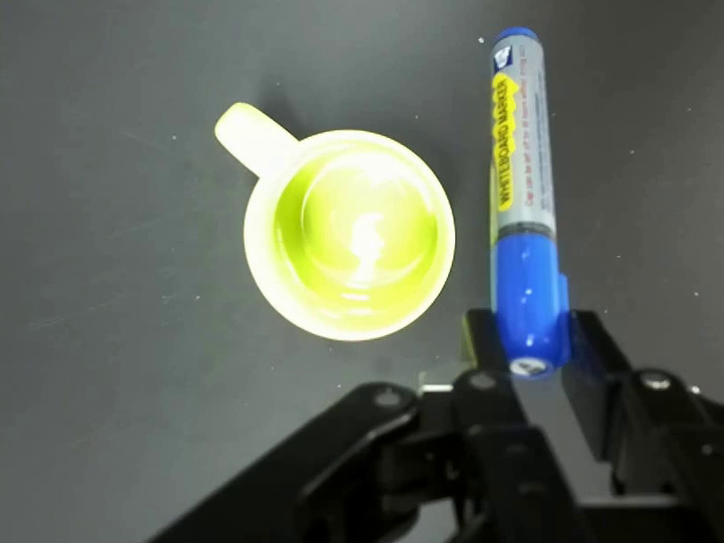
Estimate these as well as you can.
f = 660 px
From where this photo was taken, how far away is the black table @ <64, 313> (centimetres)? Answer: 39.2 centimetres from the camera.
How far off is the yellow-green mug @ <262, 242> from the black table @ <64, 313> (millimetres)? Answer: They're about 180 millimetres apart.
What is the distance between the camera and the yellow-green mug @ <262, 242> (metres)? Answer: Close to 0.272 metres.
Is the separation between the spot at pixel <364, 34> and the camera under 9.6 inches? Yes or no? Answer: no
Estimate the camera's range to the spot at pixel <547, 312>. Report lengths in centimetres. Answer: The depth is 16.5 centimetres.
